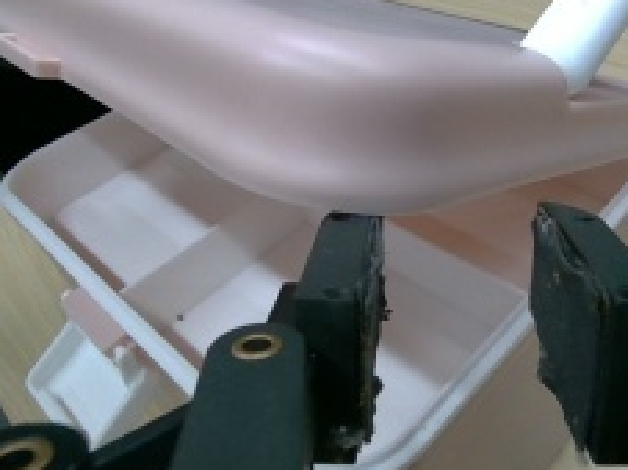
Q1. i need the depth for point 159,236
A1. about 275 mm

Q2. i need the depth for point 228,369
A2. about 68 mm

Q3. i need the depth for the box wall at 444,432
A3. about 142 mm

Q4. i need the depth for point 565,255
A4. about 83 mm

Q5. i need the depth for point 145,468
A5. about 68 mm

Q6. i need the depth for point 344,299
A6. about 74 mm

